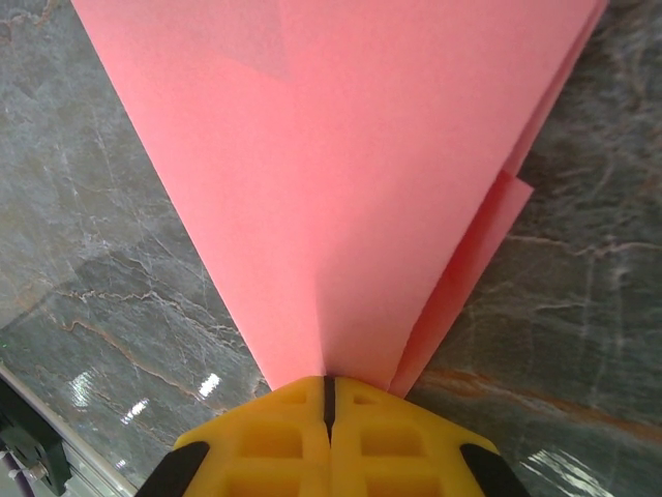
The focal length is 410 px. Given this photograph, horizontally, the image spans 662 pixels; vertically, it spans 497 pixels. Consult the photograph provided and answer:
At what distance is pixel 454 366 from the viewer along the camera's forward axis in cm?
7.3

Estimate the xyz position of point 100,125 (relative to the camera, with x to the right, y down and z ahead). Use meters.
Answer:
(-0.059, -0.030, 0.101)

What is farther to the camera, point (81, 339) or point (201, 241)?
point (81, 339)

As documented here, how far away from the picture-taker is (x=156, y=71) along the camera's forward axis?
79 mm

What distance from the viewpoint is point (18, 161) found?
13.3cm

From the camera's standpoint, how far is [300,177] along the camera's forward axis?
0.233 feet

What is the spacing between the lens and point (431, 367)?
76 mm

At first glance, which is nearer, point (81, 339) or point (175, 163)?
point (175, 163)

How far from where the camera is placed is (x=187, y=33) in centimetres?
7.0

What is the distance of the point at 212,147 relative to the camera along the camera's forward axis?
0.080m

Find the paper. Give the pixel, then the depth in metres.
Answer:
(342, 165), 0.066 metres

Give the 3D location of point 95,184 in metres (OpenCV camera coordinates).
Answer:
(-0.067, -0.017, 0.113)

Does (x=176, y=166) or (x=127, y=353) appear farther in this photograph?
(x=127, y=353)

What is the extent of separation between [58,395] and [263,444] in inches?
8.10

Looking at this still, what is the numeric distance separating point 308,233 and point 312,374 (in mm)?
33

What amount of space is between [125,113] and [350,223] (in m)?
0.063

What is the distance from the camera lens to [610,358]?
0.058 meters

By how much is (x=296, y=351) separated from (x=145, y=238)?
0.179 feet
